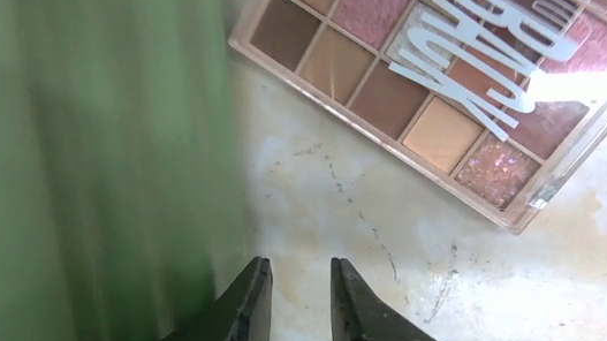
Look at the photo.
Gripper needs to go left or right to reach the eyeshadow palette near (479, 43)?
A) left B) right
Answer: B) right
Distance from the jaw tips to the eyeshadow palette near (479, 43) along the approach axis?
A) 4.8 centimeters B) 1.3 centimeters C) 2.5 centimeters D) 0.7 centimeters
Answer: A) 4.8 centimeters
